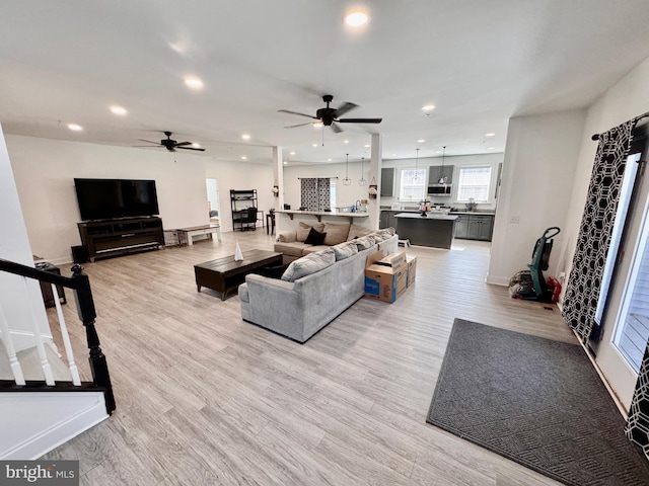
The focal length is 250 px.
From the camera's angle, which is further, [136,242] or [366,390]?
[136,242]

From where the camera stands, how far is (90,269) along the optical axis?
529 centimetres

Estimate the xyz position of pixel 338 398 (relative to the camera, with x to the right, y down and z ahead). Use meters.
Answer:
(0.11, 1.23, 2.02)

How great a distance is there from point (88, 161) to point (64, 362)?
5.71 meters

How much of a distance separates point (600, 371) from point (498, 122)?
393 cm

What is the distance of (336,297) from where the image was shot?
10.5 ft

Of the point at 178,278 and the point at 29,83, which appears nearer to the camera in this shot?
the point at 29,83

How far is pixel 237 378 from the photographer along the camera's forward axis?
223 centimetres

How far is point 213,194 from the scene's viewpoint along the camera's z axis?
38.4 feet

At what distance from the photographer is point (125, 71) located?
2.59m

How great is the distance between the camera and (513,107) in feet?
11.9

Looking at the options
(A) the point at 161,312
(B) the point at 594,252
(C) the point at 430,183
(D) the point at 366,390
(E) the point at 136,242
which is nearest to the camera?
(D) the point at 366,390

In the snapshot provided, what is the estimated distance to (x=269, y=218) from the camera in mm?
10242

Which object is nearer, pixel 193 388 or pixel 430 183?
pixel 193 388

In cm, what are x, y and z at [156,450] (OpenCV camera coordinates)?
(-106, 131, 161)

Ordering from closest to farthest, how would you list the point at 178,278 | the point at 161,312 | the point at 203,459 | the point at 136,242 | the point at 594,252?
the point at 203,459, the point at 594,252, the point at 161,312, the point at 178,278, the point at 136,242

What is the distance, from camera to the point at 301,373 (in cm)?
229

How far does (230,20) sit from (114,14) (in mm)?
788

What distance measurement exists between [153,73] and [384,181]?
8343 mm

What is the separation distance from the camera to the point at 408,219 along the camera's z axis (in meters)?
7.59

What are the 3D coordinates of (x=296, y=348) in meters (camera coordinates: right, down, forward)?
(-0.29, 1.10, 2.63)

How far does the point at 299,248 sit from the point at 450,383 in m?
3.42

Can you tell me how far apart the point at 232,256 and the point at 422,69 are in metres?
3.80
